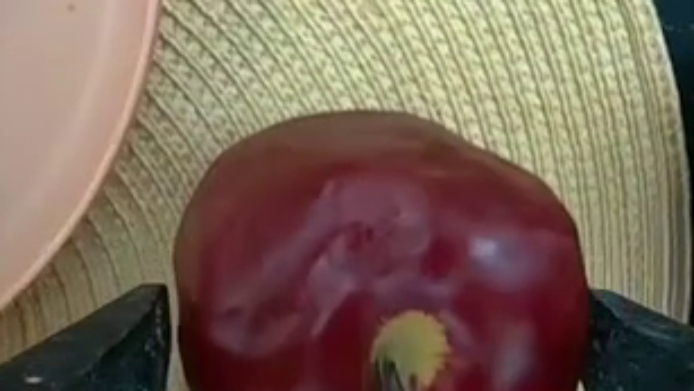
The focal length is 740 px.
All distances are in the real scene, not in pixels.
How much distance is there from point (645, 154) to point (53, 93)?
0.447ft

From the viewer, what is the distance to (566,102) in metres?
0.174

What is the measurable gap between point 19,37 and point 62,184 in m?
0.032

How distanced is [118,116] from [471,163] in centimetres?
7.3

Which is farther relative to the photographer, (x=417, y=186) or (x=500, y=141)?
(x=500, y=141)

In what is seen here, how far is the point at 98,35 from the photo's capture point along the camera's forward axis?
0.149 m

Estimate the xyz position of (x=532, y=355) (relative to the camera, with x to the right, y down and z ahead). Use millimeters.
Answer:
(24, 21, 97)

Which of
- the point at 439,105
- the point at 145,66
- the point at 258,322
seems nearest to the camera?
the point at 258,322

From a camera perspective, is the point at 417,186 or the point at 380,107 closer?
the point at 417,186

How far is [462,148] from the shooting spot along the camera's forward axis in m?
0.104

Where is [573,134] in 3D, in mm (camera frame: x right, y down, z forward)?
(53, -14, 175)

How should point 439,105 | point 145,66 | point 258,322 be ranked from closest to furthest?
1. point 258,322
2. point 145,66
3. point 439,105

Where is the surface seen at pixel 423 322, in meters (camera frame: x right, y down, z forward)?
(0.010, 0.016, 0.093)

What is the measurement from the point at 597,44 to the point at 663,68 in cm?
1.8

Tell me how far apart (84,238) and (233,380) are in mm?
79

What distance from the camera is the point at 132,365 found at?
0.290 ft

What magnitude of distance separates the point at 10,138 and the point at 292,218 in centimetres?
8.6

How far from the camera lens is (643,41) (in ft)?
0.575

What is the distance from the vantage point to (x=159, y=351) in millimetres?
100

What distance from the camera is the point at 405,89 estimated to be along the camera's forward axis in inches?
6.59

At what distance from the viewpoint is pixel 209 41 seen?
0.159 metres

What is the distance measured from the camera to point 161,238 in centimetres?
16.3

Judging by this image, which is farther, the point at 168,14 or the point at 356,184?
the point at 168,14
